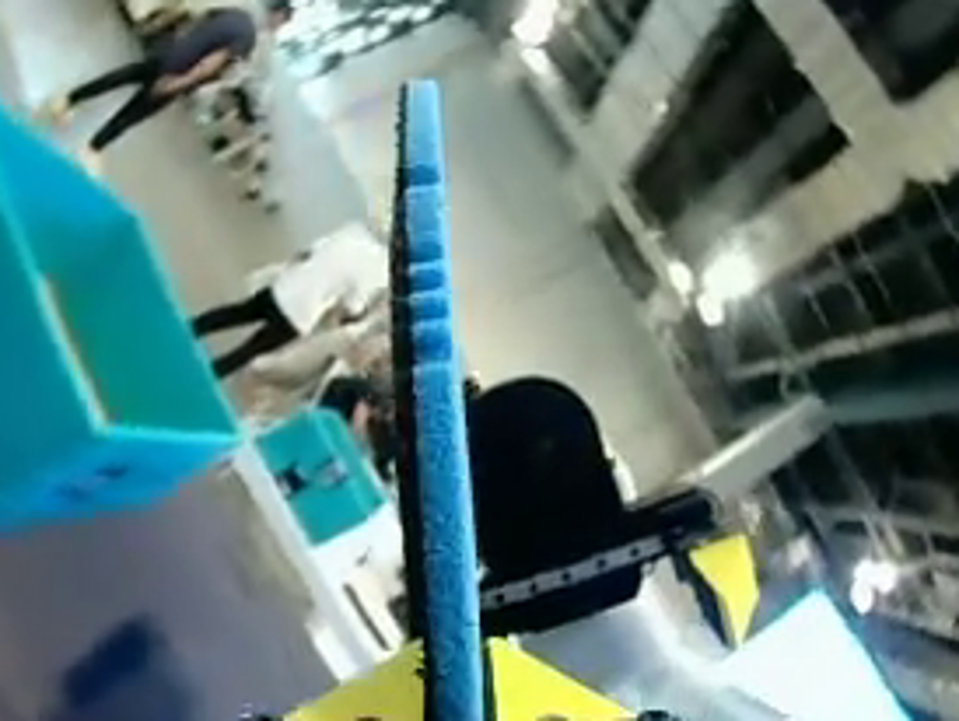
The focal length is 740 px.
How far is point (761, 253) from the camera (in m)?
6.05
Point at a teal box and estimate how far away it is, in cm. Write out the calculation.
Pixel: (320, 463)
Edges: (294, 419), (354, 525)
Size in the image = √((354 - 294)² + (525 - 419)²) = 122 px
Real size ≈ 27.3 cm
Depth = focal length · real size / size in the image = 740 · 27.3 / 122 = 165.6 cm
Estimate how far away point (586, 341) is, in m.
7.48
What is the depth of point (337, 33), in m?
7.30
